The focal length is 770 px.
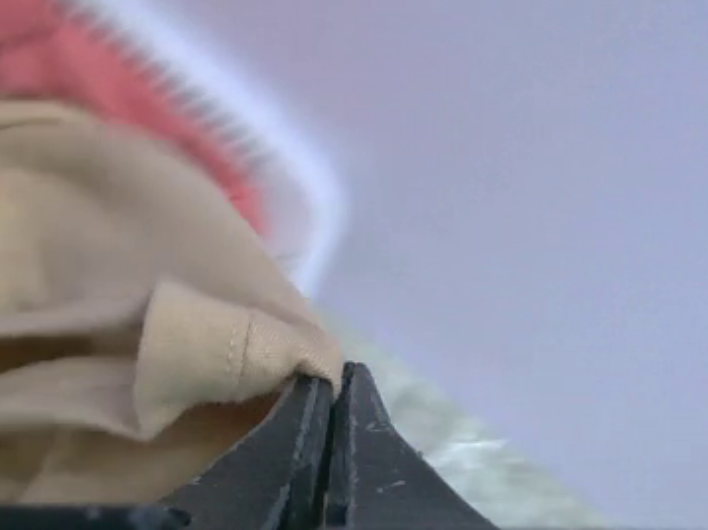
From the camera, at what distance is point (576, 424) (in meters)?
0.555

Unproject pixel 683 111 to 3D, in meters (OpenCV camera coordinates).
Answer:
(0.134, -0.062, 0.311)

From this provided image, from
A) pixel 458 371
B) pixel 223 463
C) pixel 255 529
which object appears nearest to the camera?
pixel 255 529

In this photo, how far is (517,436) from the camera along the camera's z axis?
23.80 inches

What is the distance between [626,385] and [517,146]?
0.679 ft

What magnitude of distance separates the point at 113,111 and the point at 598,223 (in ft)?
0.828

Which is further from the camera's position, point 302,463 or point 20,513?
point 302,463

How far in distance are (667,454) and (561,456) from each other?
90 mm

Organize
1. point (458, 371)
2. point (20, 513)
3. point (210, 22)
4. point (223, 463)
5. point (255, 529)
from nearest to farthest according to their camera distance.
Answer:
point (20, 513), point (255, 529), point (223, 463), point (210, 22), point (458, 371)

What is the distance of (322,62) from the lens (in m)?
0.372

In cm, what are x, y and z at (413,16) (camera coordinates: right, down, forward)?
(2.5, -10.5, 32.9)

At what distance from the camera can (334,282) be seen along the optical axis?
528mm

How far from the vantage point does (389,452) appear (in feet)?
0.320

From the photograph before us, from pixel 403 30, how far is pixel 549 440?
37.1cm

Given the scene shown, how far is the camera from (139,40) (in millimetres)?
393

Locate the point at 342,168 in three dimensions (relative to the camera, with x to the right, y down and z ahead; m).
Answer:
(-0.006, -0.053, 0.430)

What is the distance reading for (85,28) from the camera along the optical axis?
15.06 inches

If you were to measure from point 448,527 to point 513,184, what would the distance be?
327 mm

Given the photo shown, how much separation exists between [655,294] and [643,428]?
0.156 m

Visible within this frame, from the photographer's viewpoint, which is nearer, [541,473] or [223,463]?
[223,463]

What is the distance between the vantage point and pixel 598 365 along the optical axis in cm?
48.3

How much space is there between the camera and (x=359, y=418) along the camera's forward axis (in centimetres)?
11.0

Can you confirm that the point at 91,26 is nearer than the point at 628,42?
No
